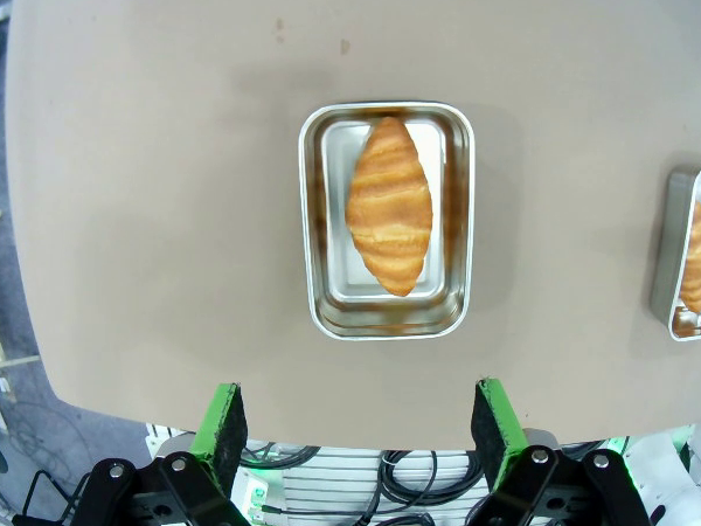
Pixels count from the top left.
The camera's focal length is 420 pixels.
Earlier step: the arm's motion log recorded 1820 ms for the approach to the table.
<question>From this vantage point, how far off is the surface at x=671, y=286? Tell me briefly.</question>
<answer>337 mm or so.</answer>
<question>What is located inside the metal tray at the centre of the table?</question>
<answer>A croissant-like pastry</answer>
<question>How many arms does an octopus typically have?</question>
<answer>An octopus typically has eight arms.</answer>
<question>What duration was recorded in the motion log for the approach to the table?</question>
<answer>The recorded duration was 1820 ms.</answer>
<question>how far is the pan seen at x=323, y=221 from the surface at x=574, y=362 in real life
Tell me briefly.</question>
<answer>About 308 mm apart.</answer>
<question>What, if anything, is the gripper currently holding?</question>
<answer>The gripper is not holding anything.</answer>
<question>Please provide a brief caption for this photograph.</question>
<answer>Robot workspace viewed from above</answer>
